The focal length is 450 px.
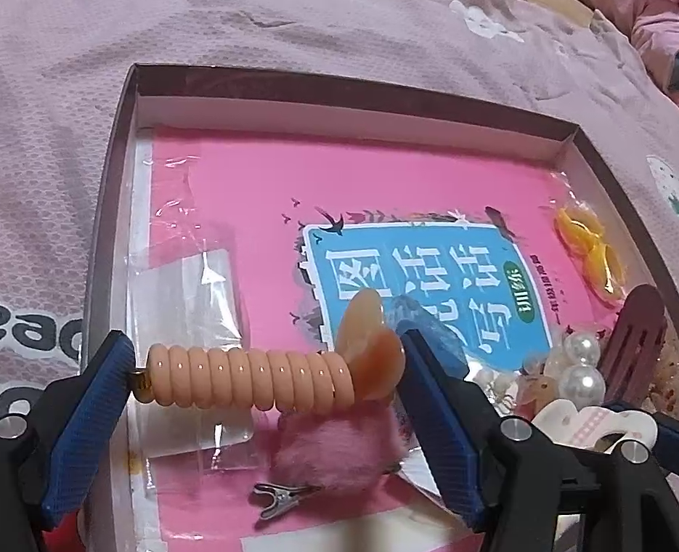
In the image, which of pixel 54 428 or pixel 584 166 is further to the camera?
pixel 584 166

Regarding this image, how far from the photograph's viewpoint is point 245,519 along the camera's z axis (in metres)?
0.130

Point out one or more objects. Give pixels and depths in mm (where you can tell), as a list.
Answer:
- box (335,84): 216 mm
- pink pompom clip (328,456): 124 mm
- peach spiral hair tie (248,376)

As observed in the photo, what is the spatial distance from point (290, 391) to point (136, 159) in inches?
5.47

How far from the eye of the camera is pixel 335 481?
0.410 feet

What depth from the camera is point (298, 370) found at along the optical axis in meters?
0.118

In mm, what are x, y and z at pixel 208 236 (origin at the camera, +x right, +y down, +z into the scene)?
(-55, -16, 181)

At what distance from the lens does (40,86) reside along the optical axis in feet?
0.583

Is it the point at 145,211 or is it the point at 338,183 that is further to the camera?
the point at 338,183

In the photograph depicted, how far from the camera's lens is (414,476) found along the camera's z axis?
14.2 centimetres

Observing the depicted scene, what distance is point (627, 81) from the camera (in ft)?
1.471

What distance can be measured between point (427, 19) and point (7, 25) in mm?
345

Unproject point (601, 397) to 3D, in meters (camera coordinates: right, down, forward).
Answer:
(0.115, 0.054, 0.165)

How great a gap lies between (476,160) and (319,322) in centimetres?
16.5

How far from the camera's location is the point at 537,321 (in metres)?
0.216

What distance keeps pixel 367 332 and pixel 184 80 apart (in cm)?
14.9

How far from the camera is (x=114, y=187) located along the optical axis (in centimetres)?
14.6

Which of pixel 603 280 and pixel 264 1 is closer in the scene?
pixel 603 280
